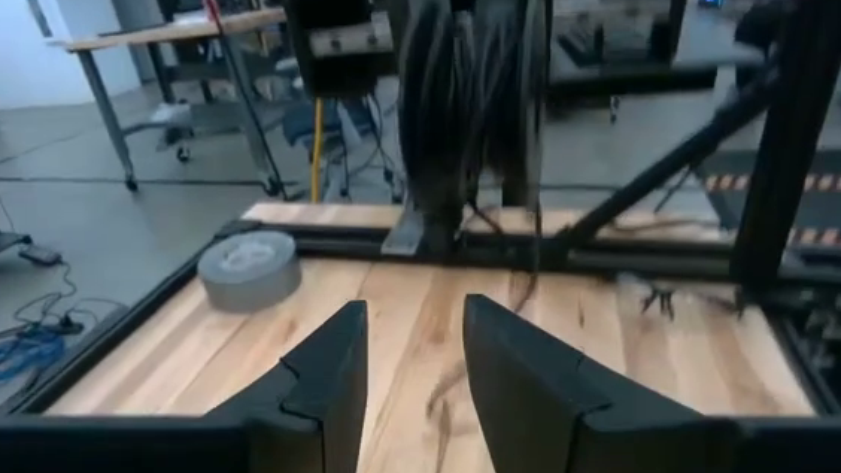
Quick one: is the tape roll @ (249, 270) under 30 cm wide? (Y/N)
Y
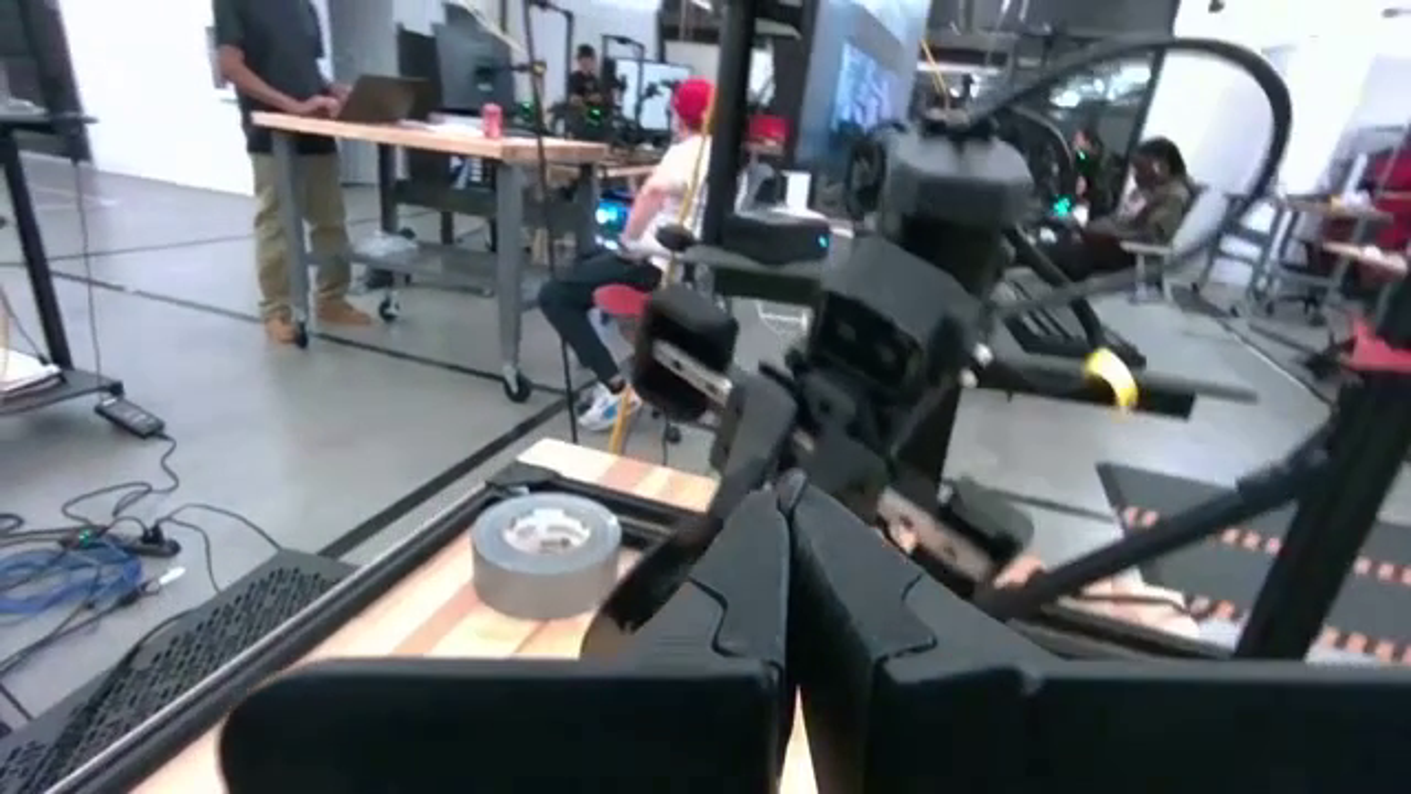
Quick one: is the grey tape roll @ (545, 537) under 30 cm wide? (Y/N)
Y
